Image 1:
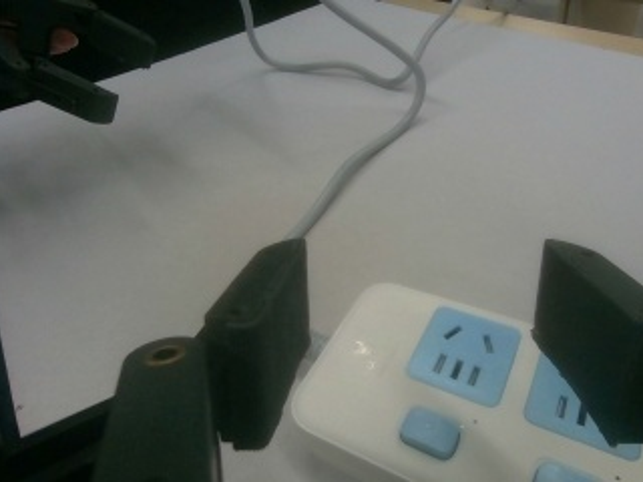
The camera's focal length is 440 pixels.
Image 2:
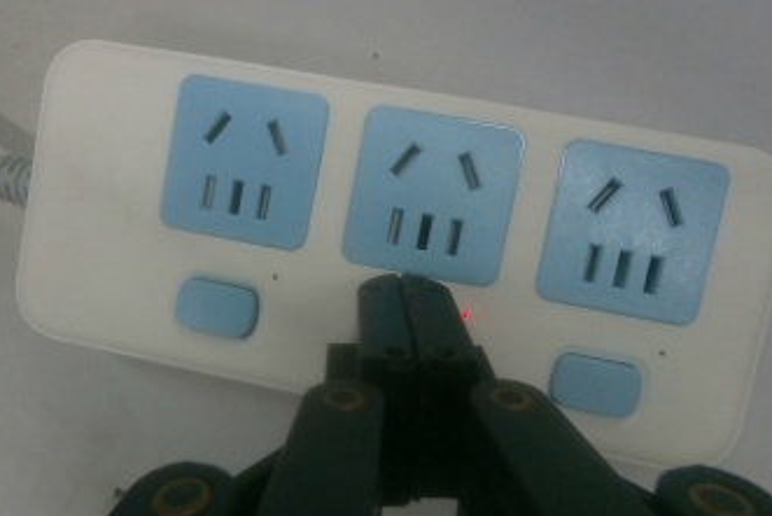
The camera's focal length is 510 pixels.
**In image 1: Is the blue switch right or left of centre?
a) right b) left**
a

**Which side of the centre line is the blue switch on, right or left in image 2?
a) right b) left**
b

